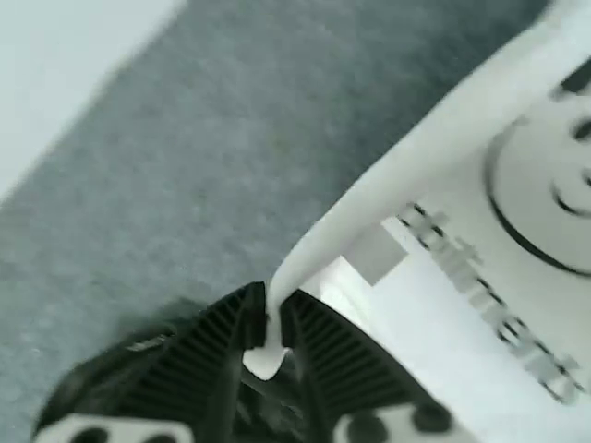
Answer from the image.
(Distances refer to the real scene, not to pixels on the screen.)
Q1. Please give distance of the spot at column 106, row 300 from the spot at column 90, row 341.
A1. The spot at column 106, row 300 and the spot at column 90, row 341 sit about 34 millimetres from each other.

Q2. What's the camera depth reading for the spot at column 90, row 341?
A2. The spot at column 90, row 341 has a depth from the camera of 307 millimetres.

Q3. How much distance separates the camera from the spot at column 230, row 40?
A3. Relative to the camera, the spot at column 230, row 40 sits at a depth of 278 millimetres.

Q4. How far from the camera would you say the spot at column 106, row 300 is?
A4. Along the camera's viewing axis, the spot at column 106, row 300 is 303 millimetres out.

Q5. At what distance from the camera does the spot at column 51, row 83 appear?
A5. In camera coordinates, the spot at column 51, row 83 has a depth of 303 millimetres.

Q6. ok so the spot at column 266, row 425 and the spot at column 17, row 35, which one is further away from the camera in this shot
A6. Measured from the camera, the farther of the spot at column 266, row 425 and the spot at column 17, row 35 is the spot at column 17, row 35.

